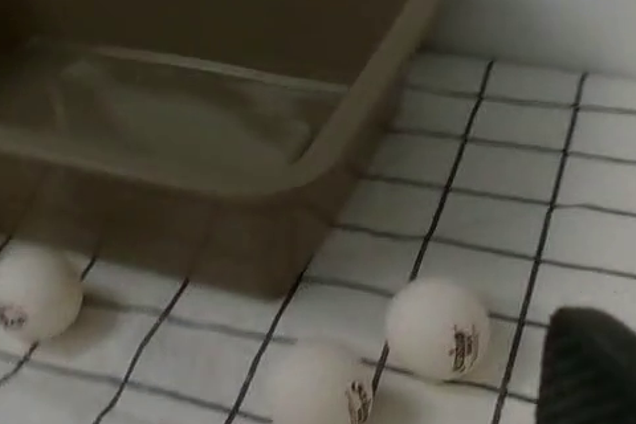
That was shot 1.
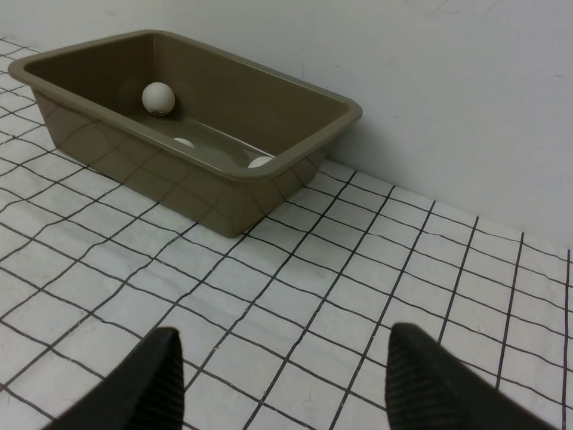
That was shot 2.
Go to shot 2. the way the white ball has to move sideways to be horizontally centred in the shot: right.
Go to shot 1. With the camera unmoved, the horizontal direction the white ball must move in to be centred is left.
